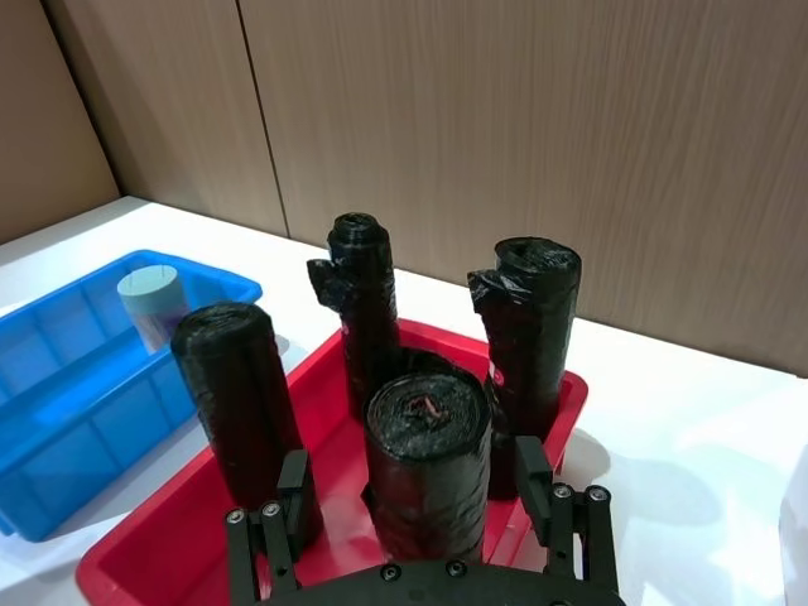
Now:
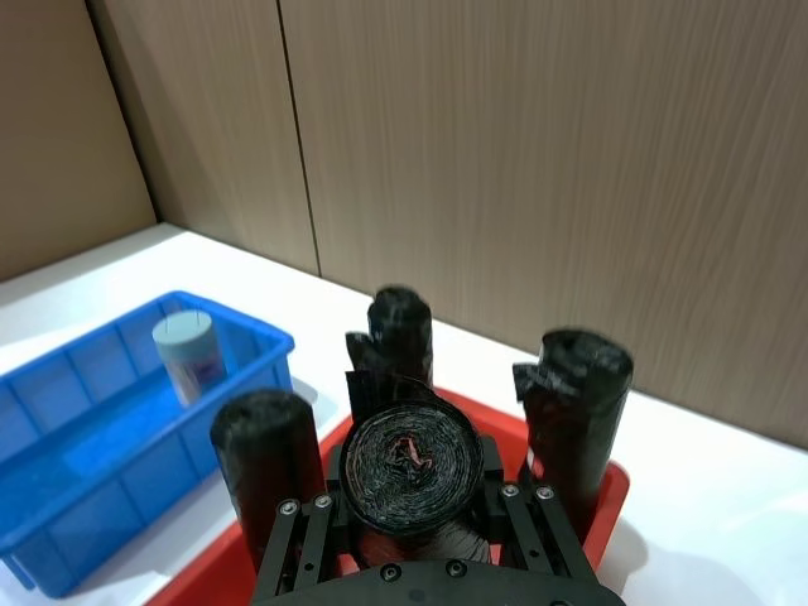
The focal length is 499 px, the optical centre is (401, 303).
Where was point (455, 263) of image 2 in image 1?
[420, 210]
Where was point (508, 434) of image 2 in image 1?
[472, 355]
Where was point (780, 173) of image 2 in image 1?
[722, 89]
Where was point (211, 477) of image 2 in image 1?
[186, 424]
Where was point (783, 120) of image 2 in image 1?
[722, 35]
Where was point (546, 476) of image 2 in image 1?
[506, 383]
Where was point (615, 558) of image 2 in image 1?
[578, 465]
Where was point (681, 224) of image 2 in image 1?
[632, 149]
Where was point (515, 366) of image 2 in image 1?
[470, 275]
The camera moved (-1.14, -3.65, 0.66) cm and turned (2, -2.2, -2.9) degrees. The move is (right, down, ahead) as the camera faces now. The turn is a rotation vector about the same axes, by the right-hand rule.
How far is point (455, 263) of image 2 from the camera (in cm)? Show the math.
Same point in image 1: (420, 210)
Lens distortion: small
With the camera's turn undone = (420, 210) rotated by (-2, 2.2, 2.9) degrees = (443, 229)
Parallax in y = 229 - 263 = -34 px
Pixels from centre = 229 - 303 = -74 px
Depth = (focal length · move down - pixels from centre · move ahead) / parallax = (499 · (-3.65) - (-74) · 0.66) / (-34) = (-1821.35 - (-48.84)) / (-34) = -1772.51 / (-34) = 52.1 cm
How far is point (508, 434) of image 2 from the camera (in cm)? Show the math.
Same point in image 1: (472, 355)
Lens distortion: small
With the camera's turn undone = (472, 355) rotated by (-2, 2.2, 2.9) degrees = (489, 377)
Parallax in y = 377 - 434 = -57 px
Pixels from centre = 377 - 303 = 74 px
Depth = (focal length · move down - pixels from centre · move ahead) / parallax = (499 · (-3.65) - 74 · 0.66) / (-57) = (-1821.35 - 48.84) / (-57) = -1870.19 / (-57) = 32.8 cm
